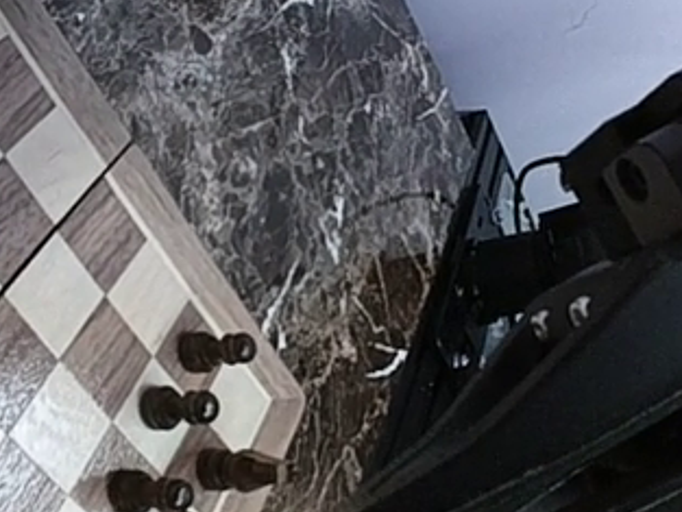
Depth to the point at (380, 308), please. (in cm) 46.3
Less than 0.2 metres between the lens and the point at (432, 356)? No
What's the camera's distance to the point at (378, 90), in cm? 52.0
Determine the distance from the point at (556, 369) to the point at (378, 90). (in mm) 432
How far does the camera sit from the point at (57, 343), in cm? 22.1
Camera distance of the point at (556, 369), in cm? 10.9
